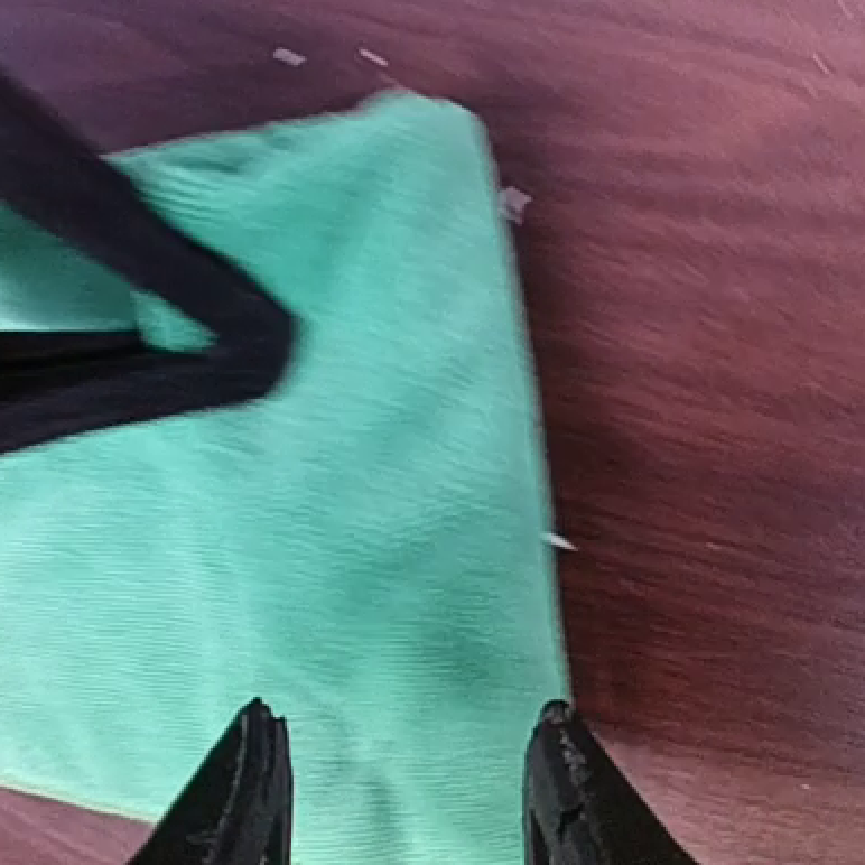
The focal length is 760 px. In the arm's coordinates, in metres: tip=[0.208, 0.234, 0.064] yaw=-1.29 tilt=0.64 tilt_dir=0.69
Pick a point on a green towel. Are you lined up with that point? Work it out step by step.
Green towel: pixel (54, 617)
Going straight down, the gripper lands at: (460, 671)
Offset right in the image ≈ -0.094 m
Offset up in the image ≈ 0.000 m
Image right, in the arm's axes = (cos(yaw), sin(yaw)) = (cos(-1.29), sin(-1.29)) = (0.277, -0.961)
Image up, in the arm's axes = (-sin(yaw), cos(yaw)) = (0.961, 0.277)
Move = offset right × image right + offset up × image up = -0.094 × (0.277, -0.961) + 0.000 × (0.961, 0.277) = (-0.026, 0.090) m
Target = tip + move = (0.208, 0.234) + (-0.026, 0.090) = (0.182, 0.324) m
Length of the move = √((-0.026)² + 0.090²) = 0.094 m
Lined up (within 0.02 m)? 0.094 ≥ 0.02, so no
